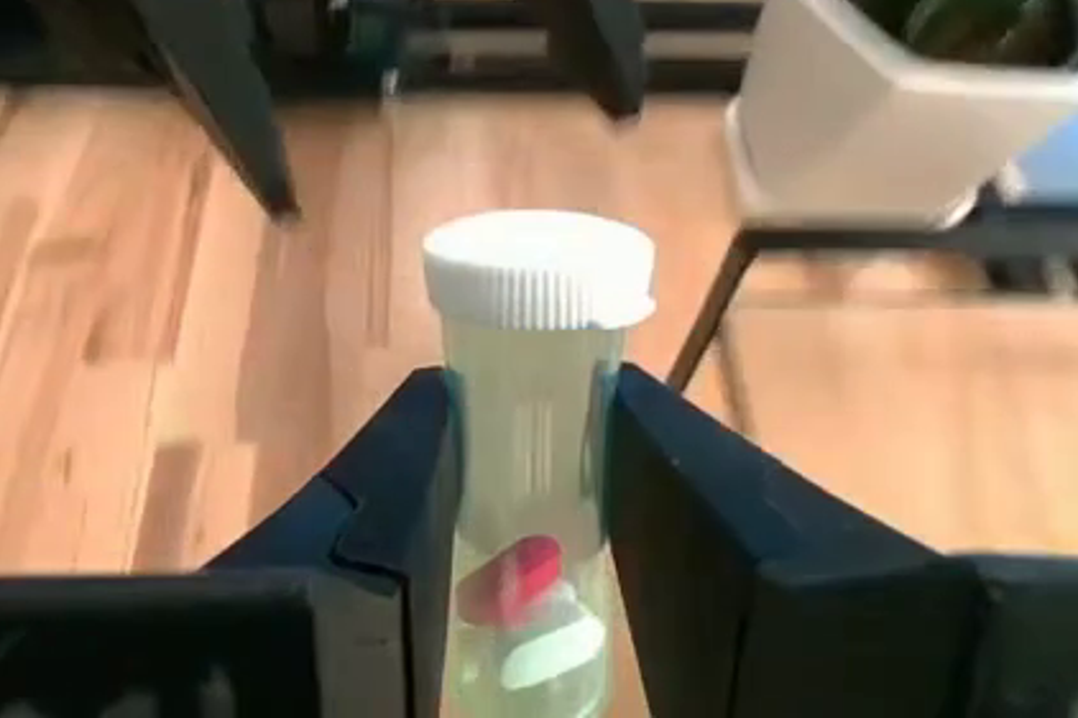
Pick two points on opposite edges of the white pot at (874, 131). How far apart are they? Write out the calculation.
Real size ≈ 12.2 cm
Edges: (755, 37), (1043, 135)
Apparent size = √((1043 − 755)² + (135 − 37)²) = 304 px
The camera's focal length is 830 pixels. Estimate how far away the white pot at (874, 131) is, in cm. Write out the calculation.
Distance = focal length × real size ÷ apparent size = 830 × 12.2 ÷ 304 = 33.3 cm
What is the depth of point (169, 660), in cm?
3.6
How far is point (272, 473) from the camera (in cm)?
35.5
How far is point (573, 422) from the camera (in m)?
0.10
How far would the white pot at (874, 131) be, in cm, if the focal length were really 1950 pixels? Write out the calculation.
Distance = focal length × real size ÷ apparent size = 1950 × 12.2 ÷ 304 = 78.3 cm
